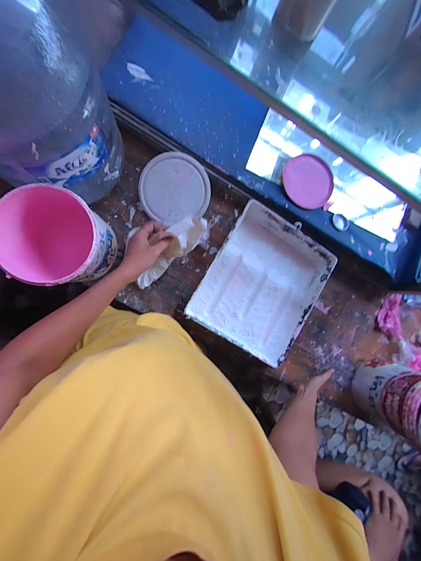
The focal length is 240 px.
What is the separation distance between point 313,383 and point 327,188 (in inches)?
20.43

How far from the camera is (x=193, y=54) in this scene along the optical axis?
0.595m

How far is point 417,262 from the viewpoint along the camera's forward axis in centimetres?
68.5

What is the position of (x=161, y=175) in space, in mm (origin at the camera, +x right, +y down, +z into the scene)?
(-124, -267, 610)

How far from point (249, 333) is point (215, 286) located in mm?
154

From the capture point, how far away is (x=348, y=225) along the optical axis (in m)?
0.671

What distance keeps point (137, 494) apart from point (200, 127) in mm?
716

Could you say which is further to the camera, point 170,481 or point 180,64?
point 180,64

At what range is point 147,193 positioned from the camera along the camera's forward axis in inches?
24.27

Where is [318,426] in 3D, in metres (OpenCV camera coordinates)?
(0.672, 0.906, 1.497)

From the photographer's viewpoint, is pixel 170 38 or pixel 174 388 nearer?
pixel 174 388

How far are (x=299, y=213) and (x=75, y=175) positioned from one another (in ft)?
1.712

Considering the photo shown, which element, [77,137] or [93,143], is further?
[93,143]

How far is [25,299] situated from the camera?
113.7 cm

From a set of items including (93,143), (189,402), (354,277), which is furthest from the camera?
(354,277)

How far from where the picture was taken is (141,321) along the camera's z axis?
1.595 ft

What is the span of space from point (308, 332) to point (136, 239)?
55.3 cm

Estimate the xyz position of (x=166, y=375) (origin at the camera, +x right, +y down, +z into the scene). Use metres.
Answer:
(-0.049, 0.105, 0.268)

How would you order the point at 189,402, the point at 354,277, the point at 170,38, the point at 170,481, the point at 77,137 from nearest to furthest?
1. the point at 170,481
2. the point at 189,402
3. the point at 77,137
4. the point at 170,38
5. the point at 354,277

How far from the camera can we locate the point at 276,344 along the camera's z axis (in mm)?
635

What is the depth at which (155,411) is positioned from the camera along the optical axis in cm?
21.9

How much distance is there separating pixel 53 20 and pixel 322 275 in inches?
26.74

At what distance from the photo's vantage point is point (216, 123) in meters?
0.637
